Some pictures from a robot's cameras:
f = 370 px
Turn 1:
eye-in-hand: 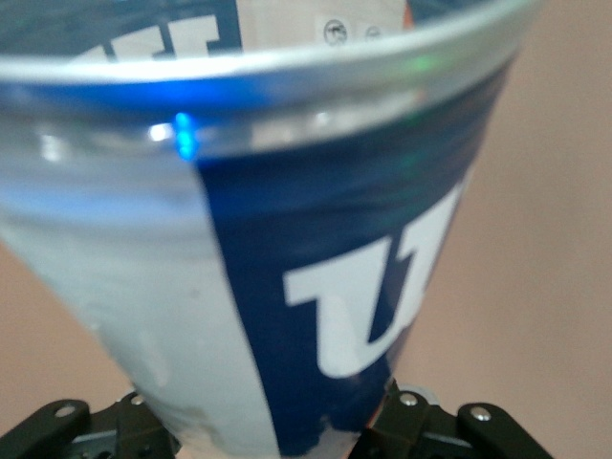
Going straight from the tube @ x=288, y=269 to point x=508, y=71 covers 9.9 in.
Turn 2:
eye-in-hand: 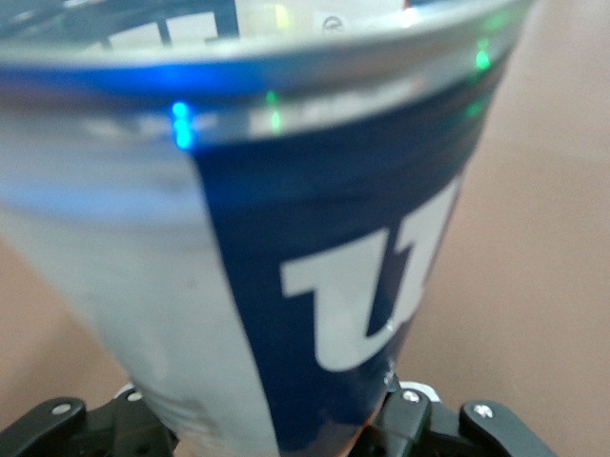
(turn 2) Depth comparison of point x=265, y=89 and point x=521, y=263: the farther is point x=521, y=263.
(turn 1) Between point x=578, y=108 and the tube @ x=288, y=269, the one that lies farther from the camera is point x=578, y=108.
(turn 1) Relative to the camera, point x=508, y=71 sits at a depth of 10.2 in.
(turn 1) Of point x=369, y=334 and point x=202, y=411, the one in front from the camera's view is point x=202, y=411.
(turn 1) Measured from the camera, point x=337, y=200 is 4.6 in away.
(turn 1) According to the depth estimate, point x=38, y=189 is 4.0 in from the camera.
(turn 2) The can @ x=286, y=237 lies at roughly 3.0 in from the camera.
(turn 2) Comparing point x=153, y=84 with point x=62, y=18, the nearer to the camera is point x=153, y=84.
